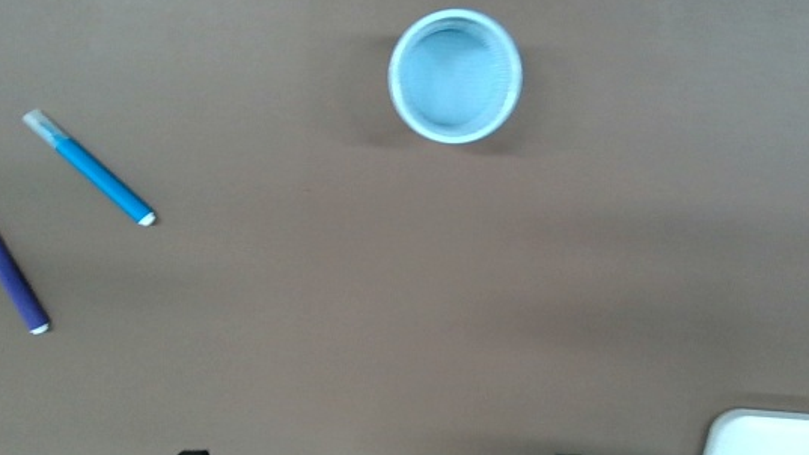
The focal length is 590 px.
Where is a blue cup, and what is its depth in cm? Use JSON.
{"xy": [455, 62], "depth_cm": 48.8}
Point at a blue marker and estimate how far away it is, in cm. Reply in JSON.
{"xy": [73, 152], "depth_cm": 50.5}
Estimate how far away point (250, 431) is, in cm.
59.7
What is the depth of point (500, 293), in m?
0.554
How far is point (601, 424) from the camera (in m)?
0.595
